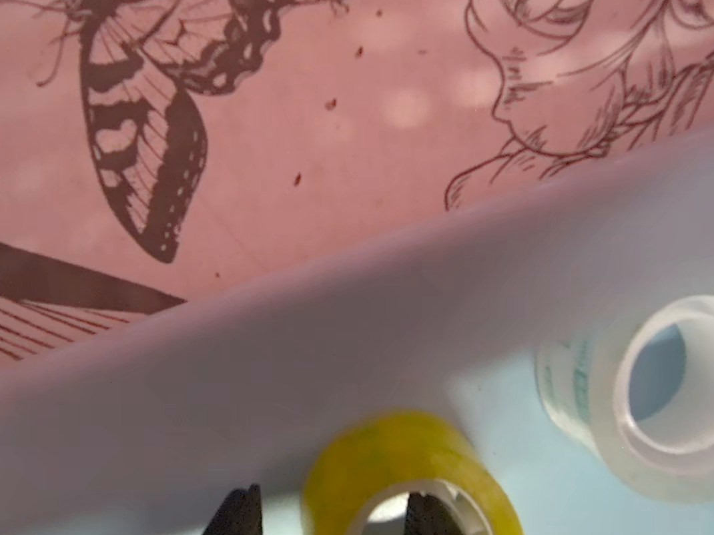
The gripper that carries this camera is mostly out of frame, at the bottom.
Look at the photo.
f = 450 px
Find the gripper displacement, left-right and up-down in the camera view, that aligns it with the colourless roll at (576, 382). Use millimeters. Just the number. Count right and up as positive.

[+49, +26]

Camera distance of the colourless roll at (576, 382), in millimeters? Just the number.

92

